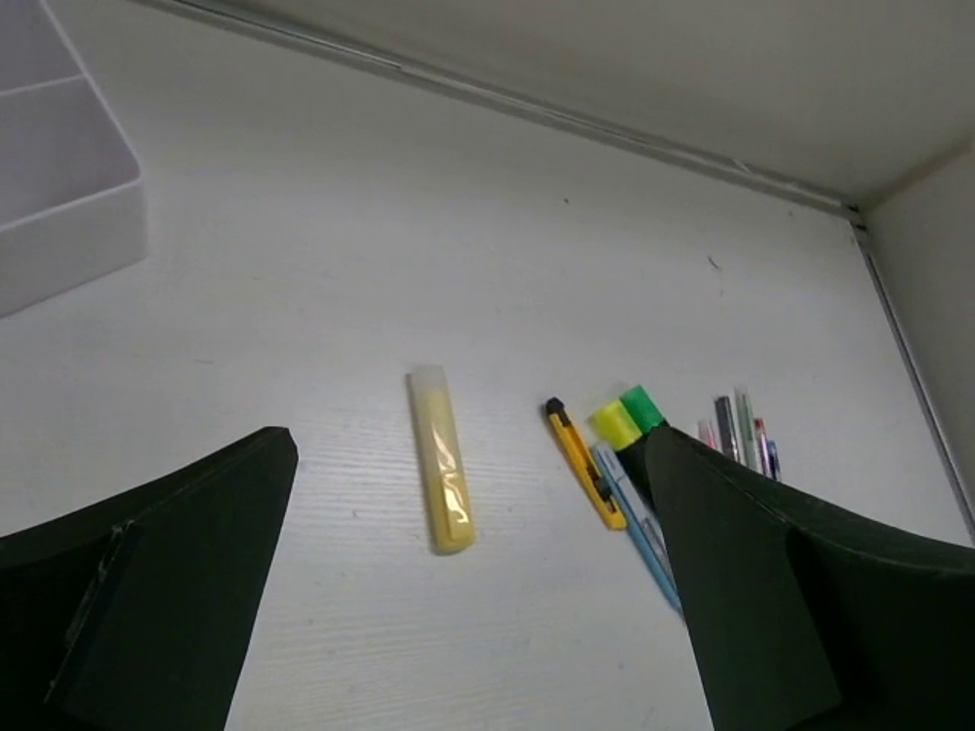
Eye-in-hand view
Okay, and how long is the pale yellow stick? 121 mm
the pale yellow stick broader than 60 mm no
